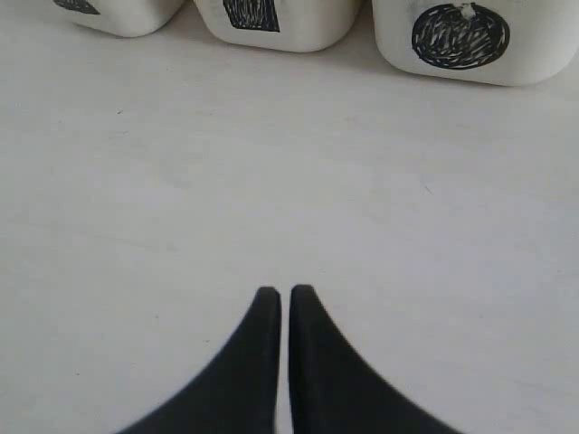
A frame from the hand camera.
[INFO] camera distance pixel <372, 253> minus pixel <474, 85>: -5.9 cm.
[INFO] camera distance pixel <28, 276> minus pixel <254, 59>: -8.0 cm.
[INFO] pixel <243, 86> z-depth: 43.0 cm.
